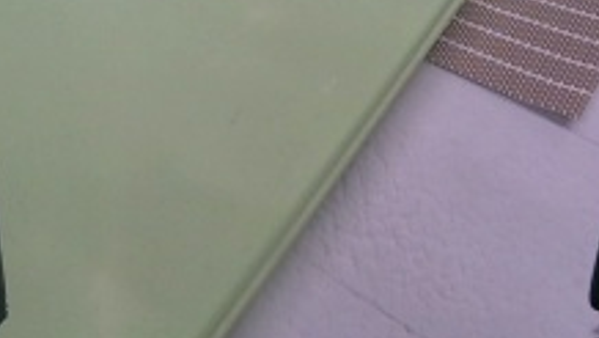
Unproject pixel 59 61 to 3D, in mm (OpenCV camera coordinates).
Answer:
(-96, -43, 229)

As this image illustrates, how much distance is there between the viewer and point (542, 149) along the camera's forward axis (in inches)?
8.35

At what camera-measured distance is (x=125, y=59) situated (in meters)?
0.230

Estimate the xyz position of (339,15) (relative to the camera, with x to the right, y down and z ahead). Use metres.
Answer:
(0.015, -0.061, 0.240)

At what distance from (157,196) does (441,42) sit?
0.123 m

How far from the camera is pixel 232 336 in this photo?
17.8 cm

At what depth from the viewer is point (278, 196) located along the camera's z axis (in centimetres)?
20.0

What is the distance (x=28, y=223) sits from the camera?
0.195m

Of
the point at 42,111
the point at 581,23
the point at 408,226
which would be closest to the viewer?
the point at 408,226

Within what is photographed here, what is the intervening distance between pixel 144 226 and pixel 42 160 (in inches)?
1.90

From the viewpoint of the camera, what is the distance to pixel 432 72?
0.228m

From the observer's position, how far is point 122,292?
0.183 meters

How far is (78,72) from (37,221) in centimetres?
6.4

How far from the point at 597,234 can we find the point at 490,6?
99 mm

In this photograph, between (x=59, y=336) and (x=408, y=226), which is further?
(x=408, y=226)

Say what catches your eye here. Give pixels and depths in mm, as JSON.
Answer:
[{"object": "tray", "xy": [1, 59], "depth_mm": 231}]

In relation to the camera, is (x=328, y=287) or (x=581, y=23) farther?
(x=581, y=23)

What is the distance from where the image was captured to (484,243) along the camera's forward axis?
7.69 inches
